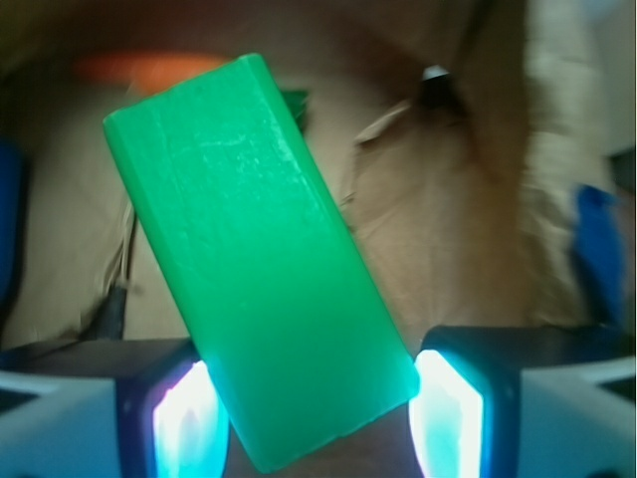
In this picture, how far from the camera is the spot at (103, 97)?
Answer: ~16.3 cm.
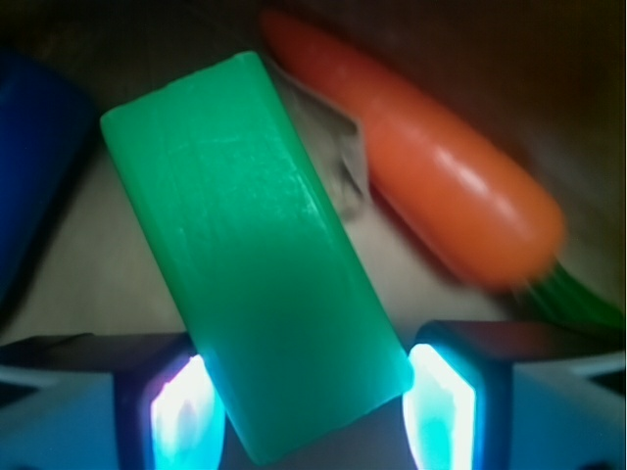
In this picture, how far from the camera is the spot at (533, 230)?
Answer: ~8.2 cm.
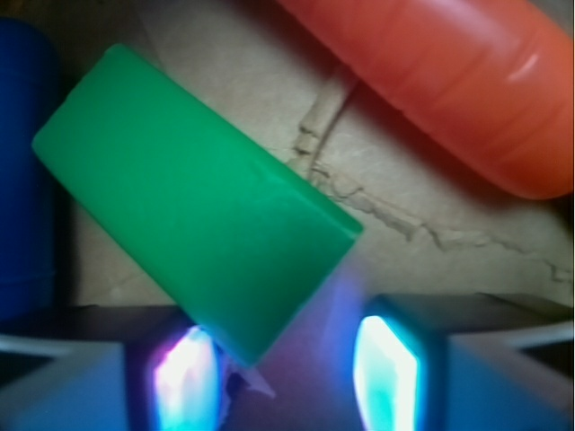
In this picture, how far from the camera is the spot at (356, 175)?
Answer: ~6.5 cm.
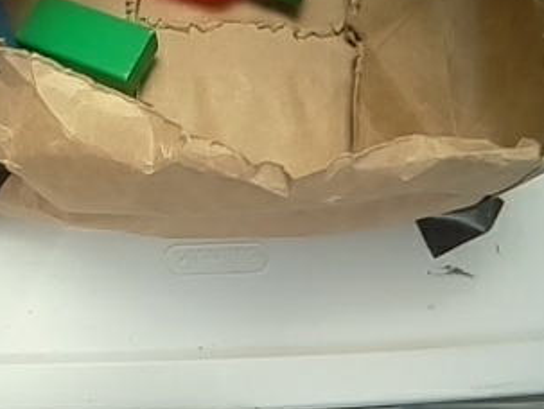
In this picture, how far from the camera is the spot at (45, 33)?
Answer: ~26.6 cm.
